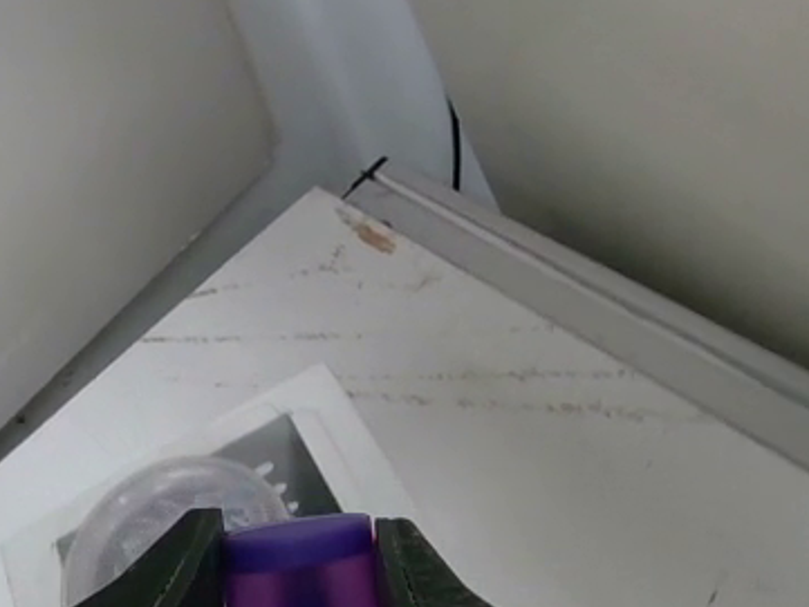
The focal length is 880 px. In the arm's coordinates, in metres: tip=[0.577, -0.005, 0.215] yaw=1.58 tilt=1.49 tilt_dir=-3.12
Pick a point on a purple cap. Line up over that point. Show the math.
Purple cap: pixel (301, 603)
Where the gripper would land: (301, 531)
Gap right in the image ≈ 0.002 m
Gap up in the image ≈ -0.017 m
Image right, in the arm's axes = (cos(yaw), sin(yaw)) = (cos(1.58), sin(1.58)) = (-0.009, 1.000)
Image up, in the arm's axes = (-sin(yaw), cos(yaw)) = (-1.000, -0.009)
Move = gap right · image right + gap up · image up = 0.002 · (-0.009, 1.000) + (-0.017) · (-1.000, -0.009) = (0.017, 0.002) m
New position = tip + move = (0.577, -0.005) + (0.017, 0.002) = (0.594, -0.003) m
Distance to move = √(0.017² + 0.002²) = 0.017 m
Lined up already (within 0.02 m)? 0.017 < 0.02, so yes
